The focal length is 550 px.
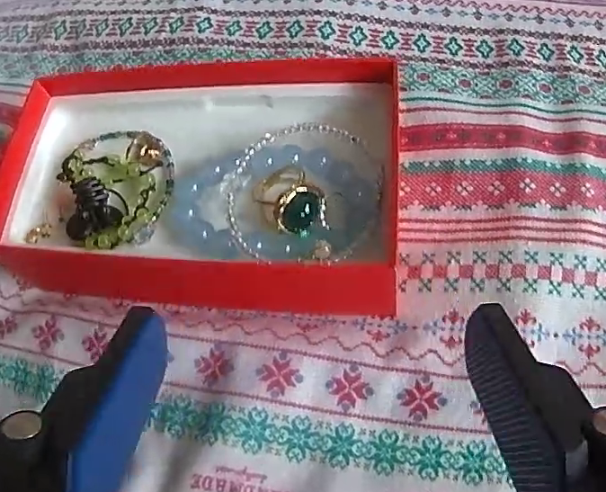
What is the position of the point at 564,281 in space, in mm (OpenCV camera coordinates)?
(108, 17, 214)

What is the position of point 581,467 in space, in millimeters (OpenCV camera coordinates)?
(38, 32, 67)

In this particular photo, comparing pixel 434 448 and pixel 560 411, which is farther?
pixel 434 448

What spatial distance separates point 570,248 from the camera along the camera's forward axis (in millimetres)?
218

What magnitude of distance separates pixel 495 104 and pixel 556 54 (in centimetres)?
5.8

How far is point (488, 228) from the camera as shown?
233 millimetres

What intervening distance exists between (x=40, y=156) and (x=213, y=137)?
8.9 centimetres

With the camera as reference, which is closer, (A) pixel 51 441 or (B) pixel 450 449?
(A) pixel 51 441

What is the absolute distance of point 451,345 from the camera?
21.6cm

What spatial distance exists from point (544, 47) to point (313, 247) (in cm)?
18.6

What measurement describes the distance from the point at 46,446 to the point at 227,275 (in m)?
0.130

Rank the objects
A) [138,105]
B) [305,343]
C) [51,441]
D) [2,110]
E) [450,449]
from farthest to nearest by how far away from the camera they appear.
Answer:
[2,110] → [138,105] → [305,343] → [450,449] → [51,441]

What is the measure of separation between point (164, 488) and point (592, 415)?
18.2 centimetres

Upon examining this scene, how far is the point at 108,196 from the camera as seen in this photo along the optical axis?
215 millimetres

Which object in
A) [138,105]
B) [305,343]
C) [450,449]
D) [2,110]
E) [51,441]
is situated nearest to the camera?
[51,441]

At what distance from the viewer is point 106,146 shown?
0.247m

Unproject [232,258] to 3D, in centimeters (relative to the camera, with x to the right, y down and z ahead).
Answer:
(-2.7, 0.5, 20.9)

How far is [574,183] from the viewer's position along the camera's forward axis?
230mm

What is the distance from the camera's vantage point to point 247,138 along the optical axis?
9.30 inches

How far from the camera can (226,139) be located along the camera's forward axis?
0.779 feet

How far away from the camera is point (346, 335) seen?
224mm

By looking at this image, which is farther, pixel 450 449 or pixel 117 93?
pixel 117 93

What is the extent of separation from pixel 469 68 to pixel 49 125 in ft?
0.725
